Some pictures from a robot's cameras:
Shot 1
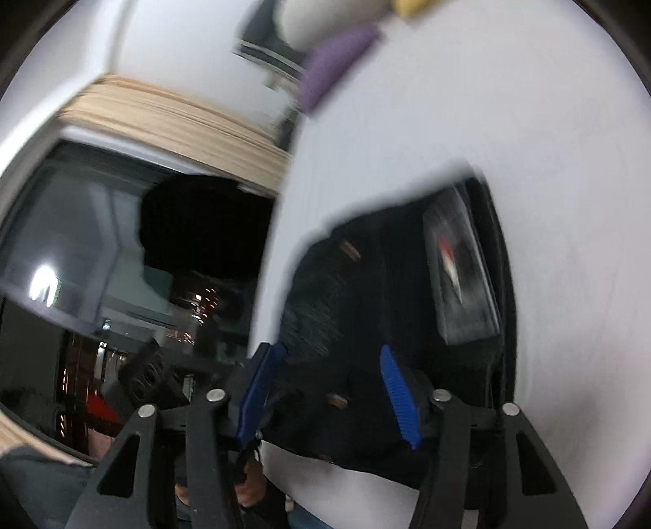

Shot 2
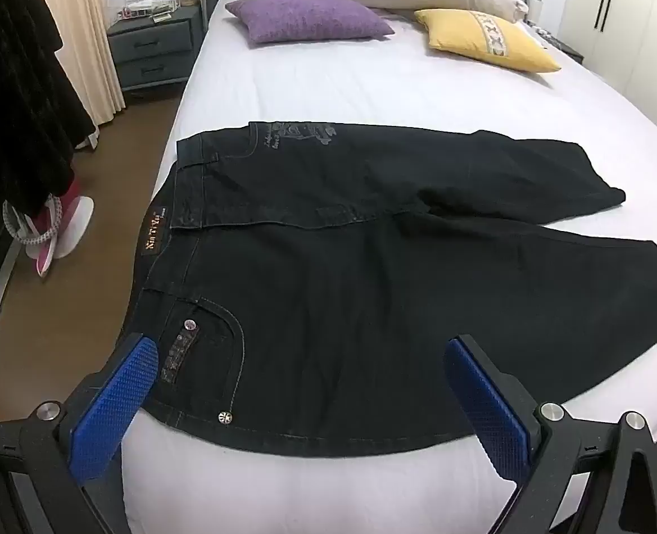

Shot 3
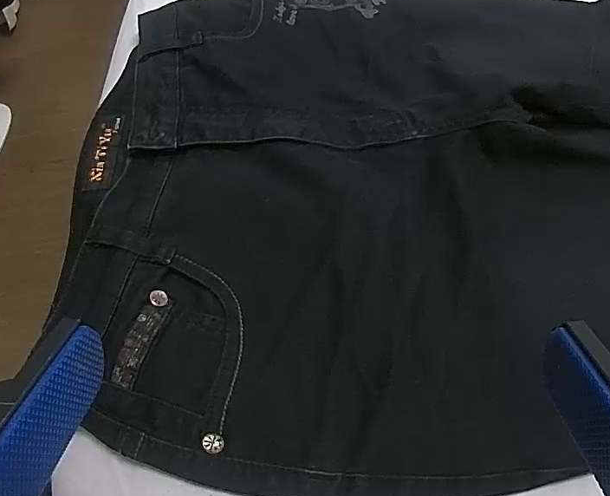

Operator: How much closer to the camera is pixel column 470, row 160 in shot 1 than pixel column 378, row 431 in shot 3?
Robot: 7.0 centimetres
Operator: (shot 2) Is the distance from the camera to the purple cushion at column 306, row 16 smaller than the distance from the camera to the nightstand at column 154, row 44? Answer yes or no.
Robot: Yes
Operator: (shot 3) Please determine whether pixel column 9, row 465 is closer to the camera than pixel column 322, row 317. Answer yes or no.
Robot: Yes
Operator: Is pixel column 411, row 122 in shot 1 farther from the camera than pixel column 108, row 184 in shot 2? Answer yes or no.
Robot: No
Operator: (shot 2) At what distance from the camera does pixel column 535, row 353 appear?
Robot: 28.3 centimetres
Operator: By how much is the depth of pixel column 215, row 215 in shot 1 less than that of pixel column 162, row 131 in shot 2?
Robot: 33.7 centimetres
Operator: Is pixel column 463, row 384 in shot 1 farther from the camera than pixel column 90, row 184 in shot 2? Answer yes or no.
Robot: No
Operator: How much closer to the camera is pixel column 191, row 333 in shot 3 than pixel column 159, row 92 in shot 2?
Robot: 138.7 centimetres
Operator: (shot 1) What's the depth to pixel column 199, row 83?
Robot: 139.4 centimetres
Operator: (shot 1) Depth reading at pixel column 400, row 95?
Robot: 31.5 centimetres
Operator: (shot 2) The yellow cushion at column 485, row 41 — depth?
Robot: 76.3 centimetres
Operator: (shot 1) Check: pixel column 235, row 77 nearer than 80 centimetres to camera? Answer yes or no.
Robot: No
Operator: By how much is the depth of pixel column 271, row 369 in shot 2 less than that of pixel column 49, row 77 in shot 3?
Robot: 106.5 centimetres
